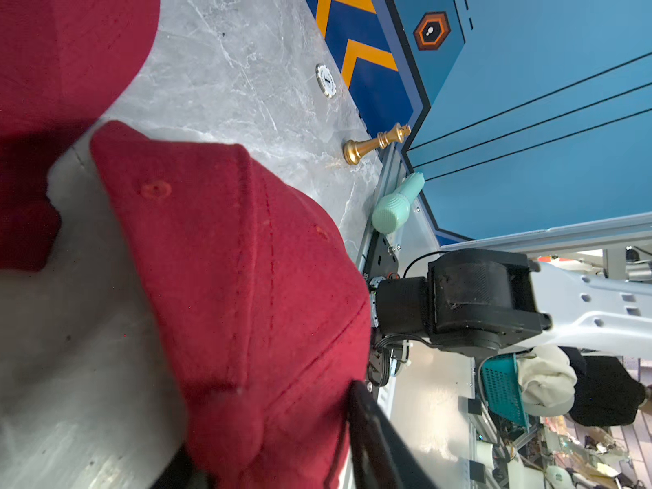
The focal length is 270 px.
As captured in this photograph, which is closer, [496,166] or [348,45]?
[348,45]

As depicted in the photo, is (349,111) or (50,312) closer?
(50,312)

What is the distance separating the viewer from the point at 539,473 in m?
0.751

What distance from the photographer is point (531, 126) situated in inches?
18.38

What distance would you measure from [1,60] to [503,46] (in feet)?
1.702

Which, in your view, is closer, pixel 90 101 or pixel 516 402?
pixel 90 101

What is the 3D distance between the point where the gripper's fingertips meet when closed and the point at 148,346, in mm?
95

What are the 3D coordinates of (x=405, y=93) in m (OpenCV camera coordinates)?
(0.129, -0.239, 0.475)

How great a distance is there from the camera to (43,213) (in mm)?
104

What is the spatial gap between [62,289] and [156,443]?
8.7 centimetres

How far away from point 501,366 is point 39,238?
1220 millimetres

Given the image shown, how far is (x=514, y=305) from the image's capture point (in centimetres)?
25.9

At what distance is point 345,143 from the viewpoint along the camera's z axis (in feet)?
1.214

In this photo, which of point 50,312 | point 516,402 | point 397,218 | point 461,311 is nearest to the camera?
point 50,312

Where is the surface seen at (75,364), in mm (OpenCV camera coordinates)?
(-114, 51, 112)

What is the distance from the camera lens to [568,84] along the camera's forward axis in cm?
41.8

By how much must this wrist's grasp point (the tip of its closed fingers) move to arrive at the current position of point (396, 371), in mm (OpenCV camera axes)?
(105, 113, 296)

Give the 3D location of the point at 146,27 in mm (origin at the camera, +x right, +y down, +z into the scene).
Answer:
(-112, -126, 155)

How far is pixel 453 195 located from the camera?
0.589m

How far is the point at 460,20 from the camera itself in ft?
1.295

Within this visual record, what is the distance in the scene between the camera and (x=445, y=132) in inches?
19.85

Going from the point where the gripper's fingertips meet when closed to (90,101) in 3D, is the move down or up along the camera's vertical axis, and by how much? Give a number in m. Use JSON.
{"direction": "up", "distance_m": 0.117}

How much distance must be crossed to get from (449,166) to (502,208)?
13.8cm

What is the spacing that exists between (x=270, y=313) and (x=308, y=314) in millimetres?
13

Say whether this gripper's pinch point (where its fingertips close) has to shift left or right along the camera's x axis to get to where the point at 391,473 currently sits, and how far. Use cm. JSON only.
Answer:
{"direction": "right", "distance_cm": 2.5}

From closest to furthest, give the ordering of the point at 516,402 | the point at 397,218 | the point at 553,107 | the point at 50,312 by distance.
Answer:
the point at 50,312 → the point at 397,218 → the point at 553,107 → the point at 516,402
